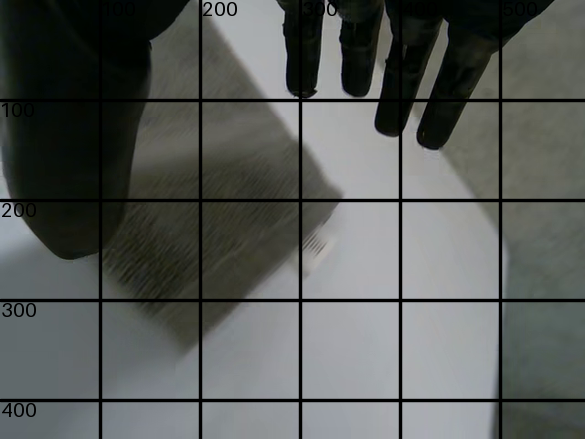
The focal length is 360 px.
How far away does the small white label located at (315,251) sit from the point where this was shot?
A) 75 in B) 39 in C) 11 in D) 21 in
C
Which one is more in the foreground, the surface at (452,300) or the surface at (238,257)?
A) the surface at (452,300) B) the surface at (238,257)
B
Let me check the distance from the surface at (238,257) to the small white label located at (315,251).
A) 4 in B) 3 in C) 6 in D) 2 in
B
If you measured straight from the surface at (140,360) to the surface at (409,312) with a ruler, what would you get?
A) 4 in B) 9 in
B
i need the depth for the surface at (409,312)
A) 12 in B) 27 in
A
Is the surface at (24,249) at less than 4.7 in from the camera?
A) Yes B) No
B
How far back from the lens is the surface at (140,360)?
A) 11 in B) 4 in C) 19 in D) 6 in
D
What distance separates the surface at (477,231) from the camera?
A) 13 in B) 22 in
B
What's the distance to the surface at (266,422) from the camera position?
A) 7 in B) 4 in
A
